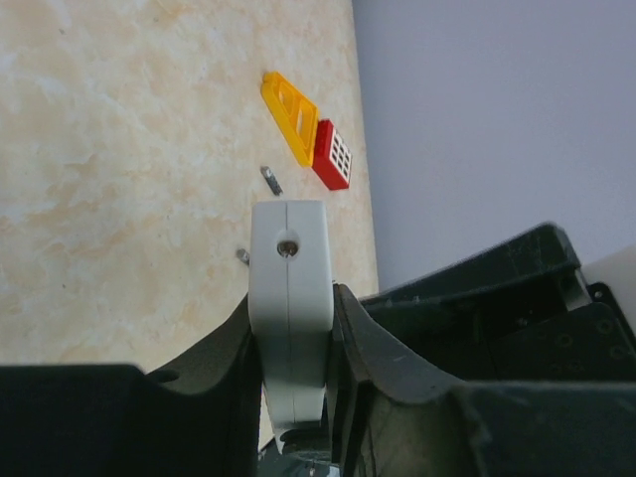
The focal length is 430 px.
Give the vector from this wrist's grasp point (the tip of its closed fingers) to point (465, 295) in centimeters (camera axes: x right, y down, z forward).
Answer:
(6.8, 0.5, 3.5)

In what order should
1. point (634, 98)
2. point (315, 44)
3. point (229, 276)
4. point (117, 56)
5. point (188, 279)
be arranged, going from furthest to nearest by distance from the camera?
point (634, 98)
point (315, 44)
point (229, 276)
point (188, 279)
point (117, 56)

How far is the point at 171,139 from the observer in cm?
37.6

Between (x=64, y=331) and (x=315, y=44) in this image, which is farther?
(x=315, y=44)

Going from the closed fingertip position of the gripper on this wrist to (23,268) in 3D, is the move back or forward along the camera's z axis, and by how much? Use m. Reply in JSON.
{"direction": "forward", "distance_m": 0.105}

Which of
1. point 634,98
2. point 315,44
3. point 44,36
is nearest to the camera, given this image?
point 44,36

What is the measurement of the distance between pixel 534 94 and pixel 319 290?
838mm

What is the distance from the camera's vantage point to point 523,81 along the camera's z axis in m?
0.798

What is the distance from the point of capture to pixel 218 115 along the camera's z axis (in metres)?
0.441

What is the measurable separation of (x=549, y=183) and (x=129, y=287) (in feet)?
2.451

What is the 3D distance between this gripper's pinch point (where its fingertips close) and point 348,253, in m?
0.603

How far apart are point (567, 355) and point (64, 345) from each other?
287mm

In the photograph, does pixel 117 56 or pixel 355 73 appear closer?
pixel 117 56

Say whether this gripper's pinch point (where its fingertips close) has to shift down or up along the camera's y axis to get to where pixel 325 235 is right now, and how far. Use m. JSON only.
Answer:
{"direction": "up", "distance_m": 0.020}

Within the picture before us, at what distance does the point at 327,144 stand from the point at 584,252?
0.517 meters

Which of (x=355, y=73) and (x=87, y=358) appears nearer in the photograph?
(x=87, y=358)

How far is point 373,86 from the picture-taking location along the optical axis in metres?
0.914

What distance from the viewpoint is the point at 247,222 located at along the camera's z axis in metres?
0.477

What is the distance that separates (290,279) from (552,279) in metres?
0.127

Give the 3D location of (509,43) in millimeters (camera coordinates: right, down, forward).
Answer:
(353, -361, 802)

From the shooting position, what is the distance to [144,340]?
1.103ft

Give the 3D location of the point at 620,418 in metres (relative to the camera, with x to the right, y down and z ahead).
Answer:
(0.024, 0.014, 0.034)

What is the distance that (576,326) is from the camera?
174 millimetres

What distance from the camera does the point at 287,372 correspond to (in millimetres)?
119

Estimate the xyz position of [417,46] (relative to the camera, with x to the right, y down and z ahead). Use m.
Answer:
(0.200, -0.388, 0.870)

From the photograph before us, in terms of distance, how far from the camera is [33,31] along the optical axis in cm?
26.8

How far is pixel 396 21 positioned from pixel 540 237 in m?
0.834
